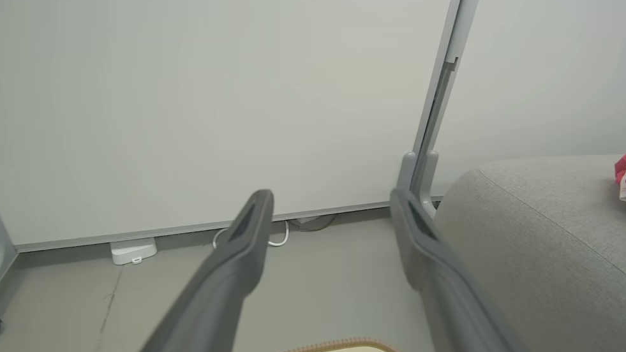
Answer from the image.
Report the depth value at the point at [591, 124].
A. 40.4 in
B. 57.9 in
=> A
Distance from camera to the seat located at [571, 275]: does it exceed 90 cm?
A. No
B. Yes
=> A
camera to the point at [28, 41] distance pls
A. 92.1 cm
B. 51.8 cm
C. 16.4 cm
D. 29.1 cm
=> B
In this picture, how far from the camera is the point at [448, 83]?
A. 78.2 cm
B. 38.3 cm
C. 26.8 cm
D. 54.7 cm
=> A
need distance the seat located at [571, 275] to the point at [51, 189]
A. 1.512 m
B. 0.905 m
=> B
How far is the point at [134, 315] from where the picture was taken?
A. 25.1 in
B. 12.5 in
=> A
